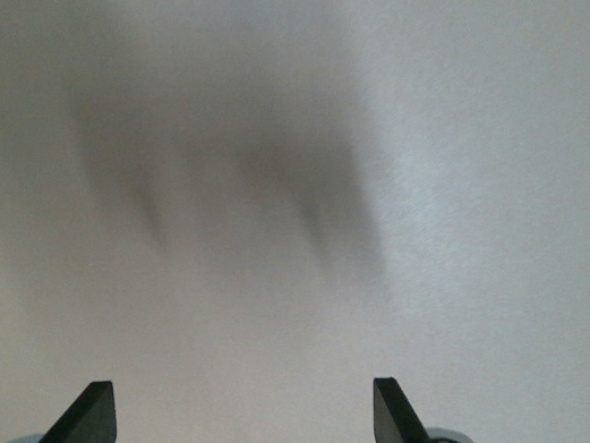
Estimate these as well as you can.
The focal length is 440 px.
**In this photo, does pixel <306, 297> lie less than 13 cm from the point the shot was taken from?**
no

**Range to pixel <579, 228>?**
~24.6 cm

**Depth of pixel <172, 213> from the viewer?**
~26.8 cm

**Quick one: depth of pixel <532, 145>?**
~24.1 cm

**What's the z-distance of pixel <264, 412> from the camera?**
~28.4 cm

**More than 10 cm between the camera and pixel <475, 328>?**
yes

**Depth reading at pixel <331, 229>?**
~26.0 cm

**Distance, pixel <331, 229> to pixel <579, 228>?**
~13.5 cm

